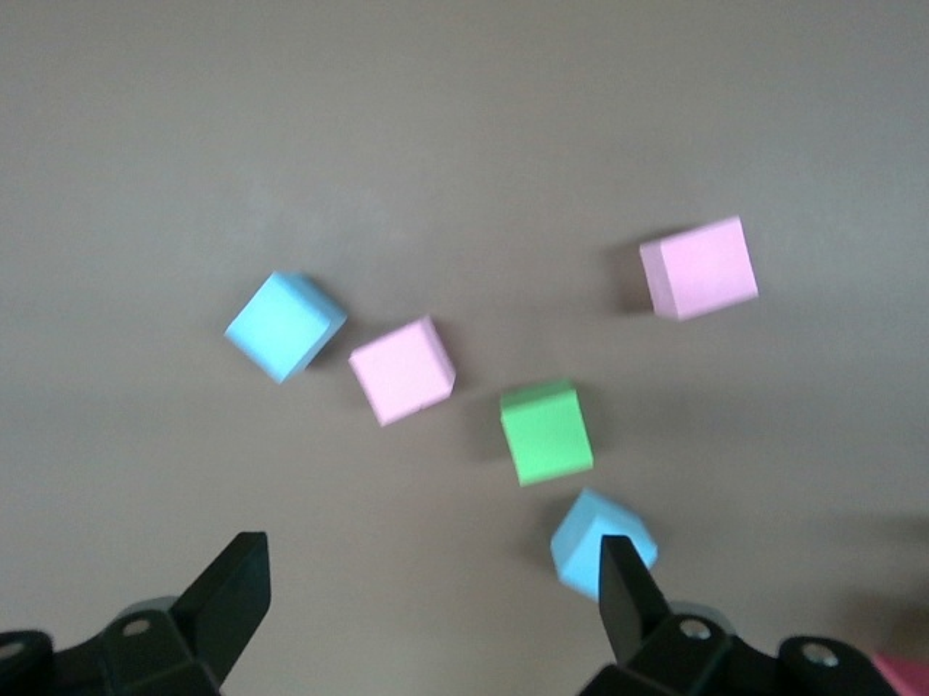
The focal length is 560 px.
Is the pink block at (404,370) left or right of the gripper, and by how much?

4.1cm to the left

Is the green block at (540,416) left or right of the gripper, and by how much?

6.6cm to the right

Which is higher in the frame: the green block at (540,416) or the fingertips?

the green block at (540,416)

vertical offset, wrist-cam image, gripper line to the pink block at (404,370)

2.5cm up

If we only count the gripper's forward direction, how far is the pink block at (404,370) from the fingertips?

around 27.7cm

